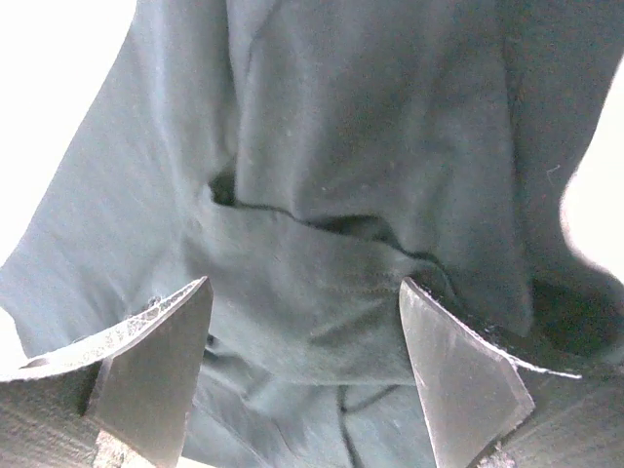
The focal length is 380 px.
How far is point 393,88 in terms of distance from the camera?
0.375 ft

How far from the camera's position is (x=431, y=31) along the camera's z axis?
0.105 metres

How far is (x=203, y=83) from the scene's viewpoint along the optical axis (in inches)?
5.84

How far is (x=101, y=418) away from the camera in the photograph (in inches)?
2.77

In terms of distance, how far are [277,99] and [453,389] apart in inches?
4.12

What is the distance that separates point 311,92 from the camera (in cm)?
12.3

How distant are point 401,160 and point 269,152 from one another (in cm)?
4.9

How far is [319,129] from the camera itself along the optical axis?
125mm

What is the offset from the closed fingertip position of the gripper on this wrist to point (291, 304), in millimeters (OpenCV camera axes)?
(-6, 8, 11)

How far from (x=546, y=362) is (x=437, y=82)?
0.262ft

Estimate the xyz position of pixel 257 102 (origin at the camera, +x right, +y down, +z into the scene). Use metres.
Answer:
(-0.019, -0.047, 0.135)

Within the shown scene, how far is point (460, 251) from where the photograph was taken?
123 mm

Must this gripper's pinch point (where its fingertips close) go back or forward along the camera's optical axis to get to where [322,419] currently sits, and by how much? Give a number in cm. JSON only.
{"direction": "forward", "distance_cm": 4.2}

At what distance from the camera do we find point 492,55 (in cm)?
10.3

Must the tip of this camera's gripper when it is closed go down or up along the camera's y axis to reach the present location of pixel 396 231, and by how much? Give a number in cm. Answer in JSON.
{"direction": "up", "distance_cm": 2.2}

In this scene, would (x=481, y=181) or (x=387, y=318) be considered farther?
(x=387, y=318)

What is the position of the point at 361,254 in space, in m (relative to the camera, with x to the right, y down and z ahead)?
(0.019, 0.007, 0.139)

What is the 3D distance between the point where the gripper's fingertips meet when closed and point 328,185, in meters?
0.042

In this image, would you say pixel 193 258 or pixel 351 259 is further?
pixel 193 258

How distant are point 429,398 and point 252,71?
12.1 cm

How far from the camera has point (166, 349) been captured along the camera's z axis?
0.102 meters

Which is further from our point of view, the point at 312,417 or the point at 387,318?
the point at 312,417

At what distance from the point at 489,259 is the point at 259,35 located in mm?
105

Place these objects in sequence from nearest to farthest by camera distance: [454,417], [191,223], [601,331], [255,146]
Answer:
1. [454,417]
2. [601,331]
3. [255,146]
4. [191,223]

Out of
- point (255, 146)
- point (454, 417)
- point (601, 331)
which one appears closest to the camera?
point (454, 417)

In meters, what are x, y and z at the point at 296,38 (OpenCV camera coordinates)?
(-0.004, -0.062, 0.120)
